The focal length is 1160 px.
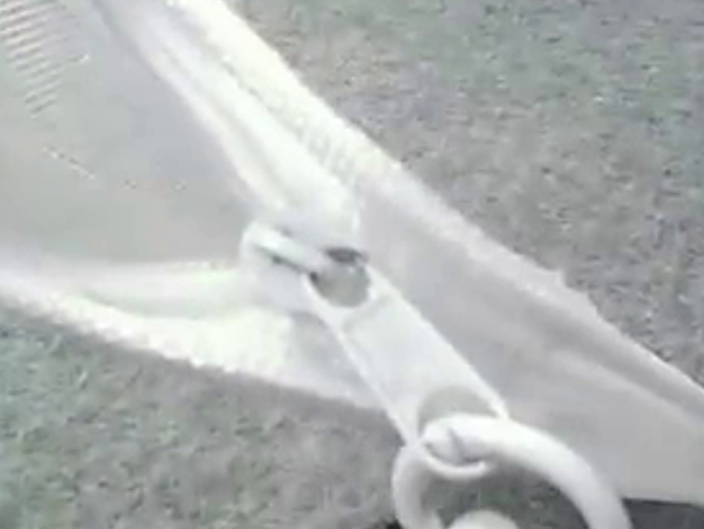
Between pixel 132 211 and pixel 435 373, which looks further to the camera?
pixel 132 211

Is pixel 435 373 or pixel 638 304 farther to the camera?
pixel 638 304

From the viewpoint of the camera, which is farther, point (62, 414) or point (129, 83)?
point (62, 414)

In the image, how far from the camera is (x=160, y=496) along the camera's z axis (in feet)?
1.042

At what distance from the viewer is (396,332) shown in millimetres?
124

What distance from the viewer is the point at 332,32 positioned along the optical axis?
497 millimetres

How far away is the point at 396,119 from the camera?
440mm

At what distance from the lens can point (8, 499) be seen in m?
0.328

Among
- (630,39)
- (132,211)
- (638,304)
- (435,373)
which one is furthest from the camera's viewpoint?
(630,39)

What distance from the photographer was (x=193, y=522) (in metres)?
0.308

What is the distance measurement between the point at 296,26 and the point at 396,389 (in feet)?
1.315

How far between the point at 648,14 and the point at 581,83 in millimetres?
55

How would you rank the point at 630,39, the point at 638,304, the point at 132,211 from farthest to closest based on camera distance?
the point at 630,39 > the point at 638,304 > the point at 132,211

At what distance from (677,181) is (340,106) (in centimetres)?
13.8

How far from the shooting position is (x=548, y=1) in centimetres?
48.5

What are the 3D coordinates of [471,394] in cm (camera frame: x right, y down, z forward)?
(1.2, 1.4, 12.1)

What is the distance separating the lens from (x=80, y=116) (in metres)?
0.168

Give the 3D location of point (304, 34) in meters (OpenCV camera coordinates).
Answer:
(-0.019, -0.096, 0.499)

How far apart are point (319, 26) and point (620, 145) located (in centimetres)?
15.8

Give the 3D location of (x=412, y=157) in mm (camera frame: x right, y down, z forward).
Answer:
(22, -38, 419)

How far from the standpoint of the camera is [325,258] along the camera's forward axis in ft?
0.405

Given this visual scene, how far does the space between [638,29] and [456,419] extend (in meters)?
0.370
